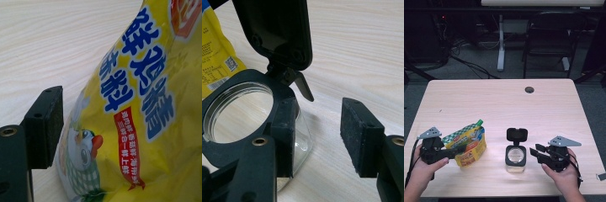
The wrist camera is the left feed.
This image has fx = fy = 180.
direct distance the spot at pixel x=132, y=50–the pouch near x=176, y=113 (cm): 5
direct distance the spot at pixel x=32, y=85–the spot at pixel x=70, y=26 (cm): 16
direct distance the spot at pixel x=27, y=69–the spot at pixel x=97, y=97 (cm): 17
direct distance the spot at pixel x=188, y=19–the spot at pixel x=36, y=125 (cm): 7
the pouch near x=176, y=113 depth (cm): 6
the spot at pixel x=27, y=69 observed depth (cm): 25
